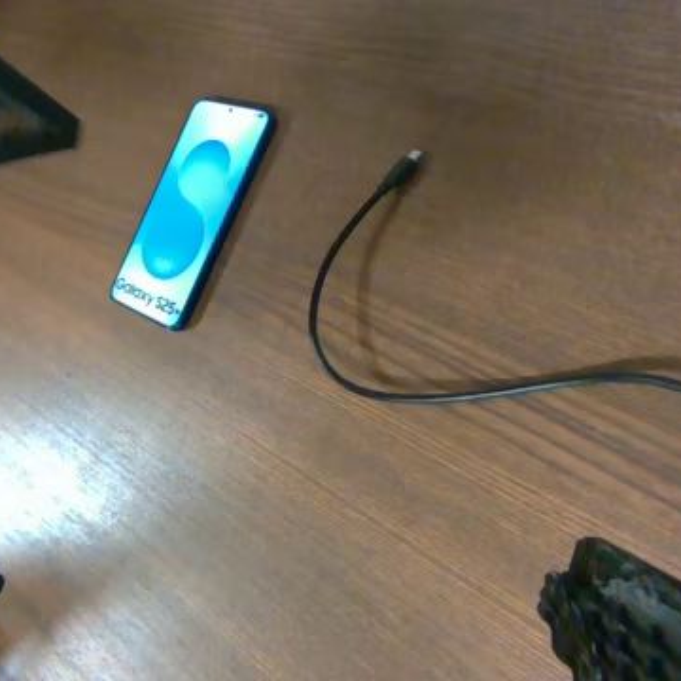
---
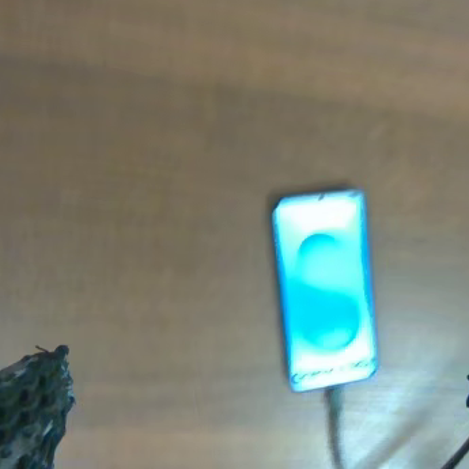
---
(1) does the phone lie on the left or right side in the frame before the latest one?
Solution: left
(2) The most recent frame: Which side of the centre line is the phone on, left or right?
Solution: right
